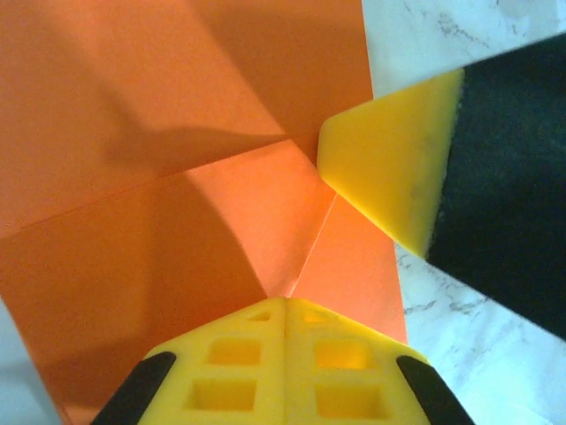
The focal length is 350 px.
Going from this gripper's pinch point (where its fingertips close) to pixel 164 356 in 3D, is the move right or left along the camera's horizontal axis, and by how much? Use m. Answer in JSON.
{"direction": "left", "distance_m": 0.022}

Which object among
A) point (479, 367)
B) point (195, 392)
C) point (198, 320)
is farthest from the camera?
point (479, 367)

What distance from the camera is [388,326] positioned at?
0.388ft

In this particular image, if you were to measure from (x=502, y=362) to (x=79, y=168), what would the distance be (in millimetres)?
195

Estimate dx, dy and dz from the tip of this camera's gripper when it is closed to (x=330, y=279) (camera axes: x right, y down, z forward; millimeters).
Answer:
(13, -10, 6)

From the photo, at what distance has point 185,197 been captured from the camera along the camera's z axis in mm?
75

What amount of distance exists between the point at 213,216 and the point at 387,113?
0.044 meters

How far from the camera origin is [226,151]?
79mm

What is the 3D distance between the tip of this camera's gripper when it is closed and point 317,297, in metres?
0.011

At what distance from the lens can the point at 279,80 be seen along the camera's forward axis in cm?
8.4

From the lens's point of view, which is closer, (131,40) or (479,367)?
(131,40)

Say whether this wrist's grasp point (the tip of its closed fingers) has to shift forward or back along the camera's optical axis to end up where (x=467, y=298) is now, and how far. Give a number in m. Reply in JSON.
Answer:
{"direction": "forward", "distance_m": 0.047}

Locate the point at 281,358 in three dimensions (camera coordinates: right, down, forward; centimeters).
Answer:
(0.0, 2.6, 6.2)

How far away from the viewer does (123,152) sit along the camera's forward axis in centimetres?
6.8

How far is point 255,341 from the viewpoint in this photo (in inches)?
2.72

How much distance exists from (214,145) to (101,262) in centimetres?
3.4

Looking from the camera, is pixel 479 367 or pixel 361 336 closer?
pixel 361 336

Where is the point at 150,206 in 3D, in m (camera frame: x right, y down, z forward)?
(-0.027, -0.001, 0.072)

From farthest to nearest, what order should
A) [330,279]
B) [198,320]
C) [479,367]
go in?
[479,367] > [330,279] > [198,320]

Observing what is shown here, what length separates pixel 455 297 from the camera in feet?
0.452

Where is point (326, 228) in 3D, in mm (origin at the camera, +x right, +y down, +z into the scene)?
(13, 5, 98)

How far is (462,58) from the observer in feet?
0.400

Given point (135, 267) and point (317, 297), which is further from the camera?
point (317, 297)

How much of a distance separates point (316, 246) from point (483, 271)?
0.145 ft

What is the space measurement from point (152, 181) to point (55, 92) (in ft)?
0.075

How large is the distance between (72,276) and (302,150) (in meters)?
0.059

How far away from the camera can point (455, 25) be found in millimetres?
118
